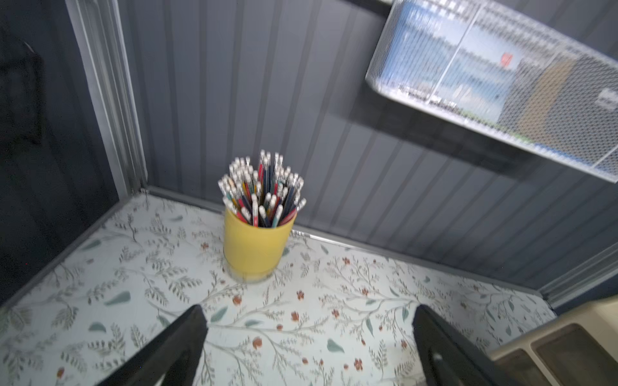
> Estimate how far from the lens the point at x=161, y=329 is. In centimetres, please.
31.7 centimetres from the camera.
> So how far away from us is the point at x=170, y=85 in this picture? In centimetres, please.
The depth is 38.5 centimetres.
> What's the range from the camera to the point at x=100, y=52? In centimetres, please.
34.8 centimetres from the camera.
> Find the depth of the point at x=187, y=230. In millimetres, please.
449 millimetres from the camera.
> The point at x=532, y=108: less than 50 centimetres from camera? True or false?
True
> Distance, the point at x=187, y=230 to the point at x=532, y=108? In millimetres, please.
Estimated: 589 millimetres.
